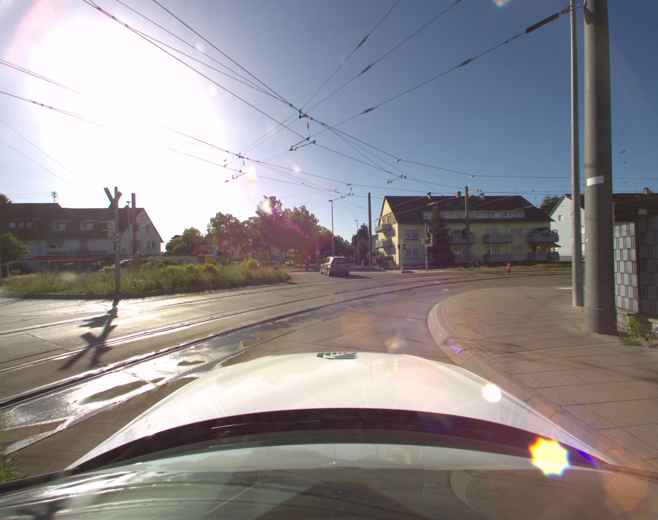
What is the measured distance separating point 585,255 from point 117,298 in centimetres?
1400

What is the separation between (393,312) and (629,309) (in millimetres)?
4302

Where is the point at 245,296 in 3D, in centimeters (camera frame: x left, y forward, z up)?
(354, 984, -152)

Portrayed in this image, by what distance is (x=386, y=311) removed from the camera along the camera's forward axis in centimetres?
690

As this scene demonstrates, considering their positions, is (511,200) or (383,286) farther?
(511,200)

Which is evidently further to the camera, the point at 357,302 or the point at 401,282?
the point at 401,282

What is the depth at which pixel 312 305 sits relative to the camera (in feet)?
26.2

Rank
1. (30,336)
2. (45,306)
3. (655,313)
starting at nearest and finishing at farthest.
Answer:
(655,313)
(30,336)
(45,306)

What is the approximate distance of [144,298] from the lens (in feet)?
31.6

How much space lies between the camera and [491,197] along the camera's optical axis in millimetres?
42585

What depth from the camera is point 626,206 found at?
41.3m

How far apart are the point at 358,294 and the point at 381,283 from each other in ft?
13.6

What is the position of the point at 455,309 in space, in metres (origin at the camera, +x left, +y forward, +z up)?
(-3.10, 6.24, -1.27)

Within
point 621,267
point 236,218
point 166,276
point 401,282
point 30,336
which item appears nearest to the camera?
point 621,267

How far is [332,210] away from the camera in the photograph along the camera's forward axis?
101 feet

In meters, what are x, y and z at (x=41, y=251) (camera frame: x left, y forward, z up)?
(42.05, 35.42, 1.05)

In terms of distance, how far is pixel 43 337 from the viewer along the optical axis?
5.01m

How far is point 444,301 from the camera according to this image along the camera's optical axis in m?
7.47

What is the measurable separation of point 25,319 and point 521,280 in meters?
20.3

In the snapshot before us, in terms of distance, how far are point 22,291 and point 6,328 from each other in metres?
6.95

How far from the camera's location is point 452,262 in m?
32.3

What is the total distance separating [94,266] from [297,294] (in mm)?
36730

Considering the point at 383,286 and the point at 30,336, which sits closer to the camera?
the point at 30,336
